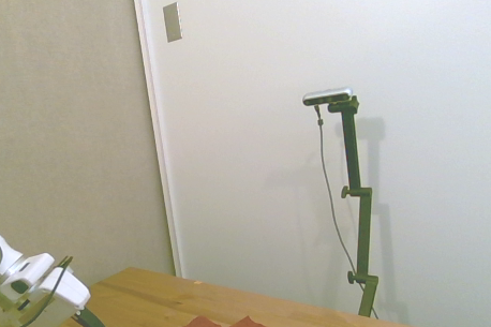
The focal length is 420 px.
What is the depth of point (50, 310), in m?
0.70
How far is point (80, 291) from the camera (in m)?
0.68
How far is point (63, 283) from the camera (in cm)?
66.9
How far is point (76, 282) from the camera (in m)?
0.68
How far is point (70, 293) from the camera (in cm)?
66.7
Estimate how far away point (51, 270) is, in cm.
68.0
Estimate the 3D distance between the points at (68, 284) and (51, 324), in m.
0.10
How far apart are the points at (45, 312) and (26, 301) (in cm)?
3.7
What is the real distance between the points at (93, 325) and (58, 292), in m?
0.10
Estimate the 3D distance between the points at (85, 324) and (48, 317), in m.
0.07
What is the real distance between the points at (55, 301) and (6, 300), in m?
0.08
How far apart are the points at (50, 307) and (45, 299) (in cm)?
1.5
